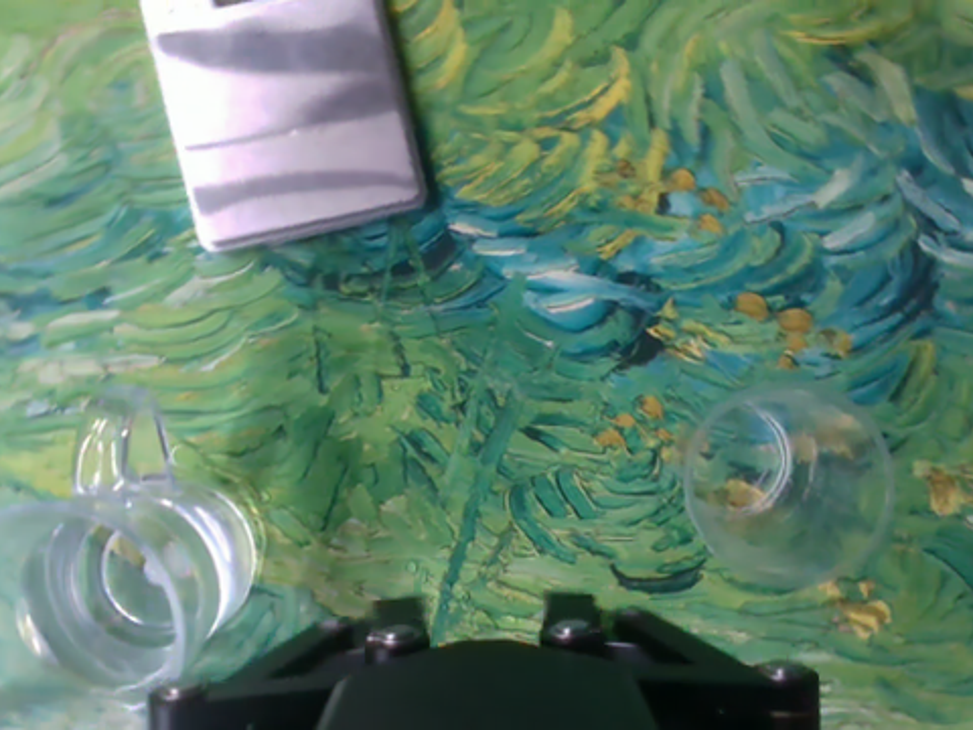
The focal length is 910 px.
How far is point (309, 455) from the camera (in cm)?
42.6
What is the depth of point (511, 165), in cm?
42.8
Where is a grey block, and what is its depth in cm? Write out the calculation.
Pixel: (284, 112)
Opposite edges: (170, 131), (403, 76)
Size in the image = sqrt((403 - 170)^2 + (131 - 76)^2) = 239 px
Actual size ≈ 10.8 cm
Distance from the camera = focal length * actual size / size in the image = 910 * 10.8 / 239 = 41.1 cm
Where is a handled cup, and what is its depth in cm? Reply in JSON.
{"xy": [223, 552], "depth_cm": 41.1}
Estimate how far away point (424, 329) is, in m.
0.425
